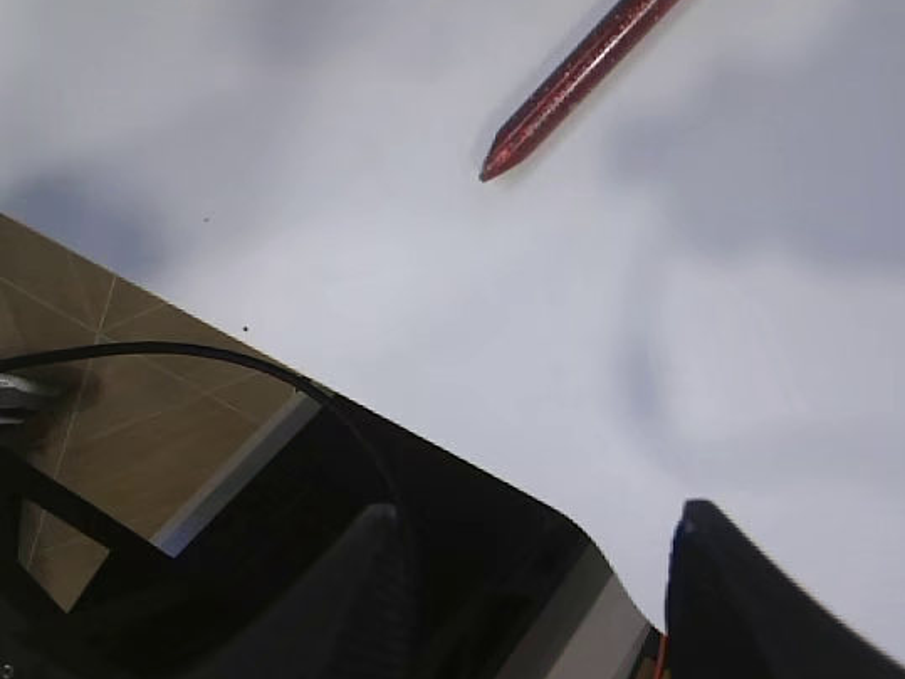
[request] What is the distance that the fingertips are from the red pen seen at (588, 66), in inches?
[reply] 8.2 in
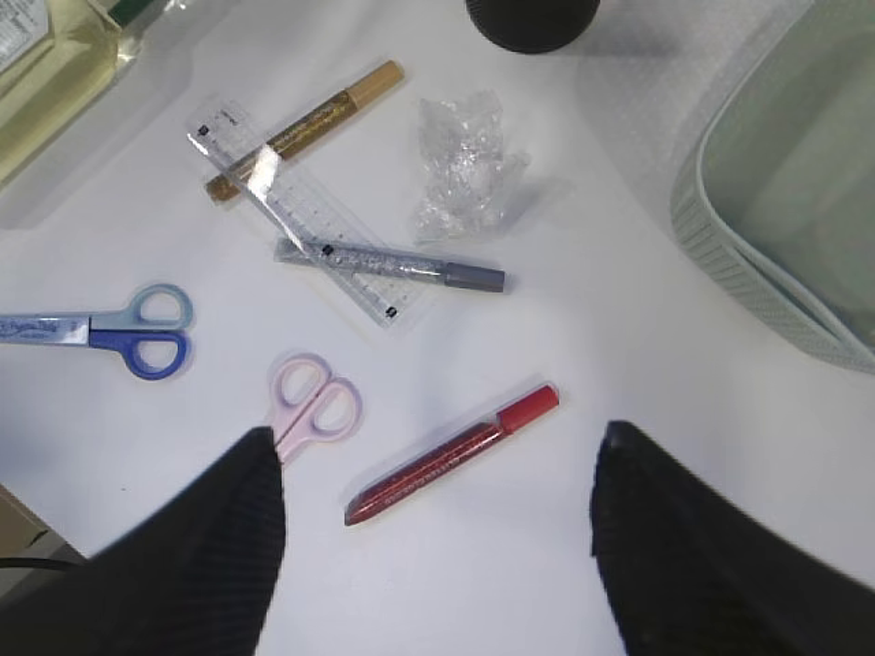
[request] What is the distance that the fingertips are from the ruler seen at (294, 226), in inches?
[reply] 11.2 in
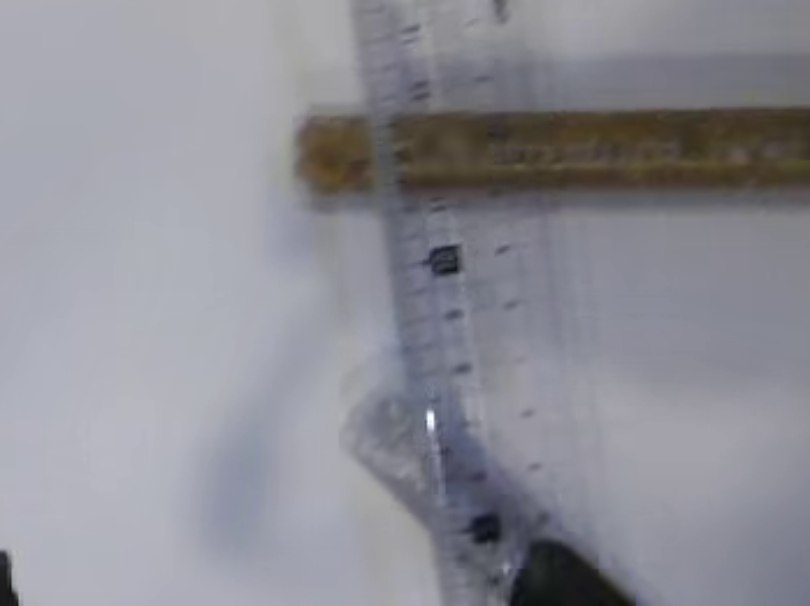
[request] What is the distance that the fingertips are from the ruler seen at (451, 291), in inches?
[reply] 4.1 in
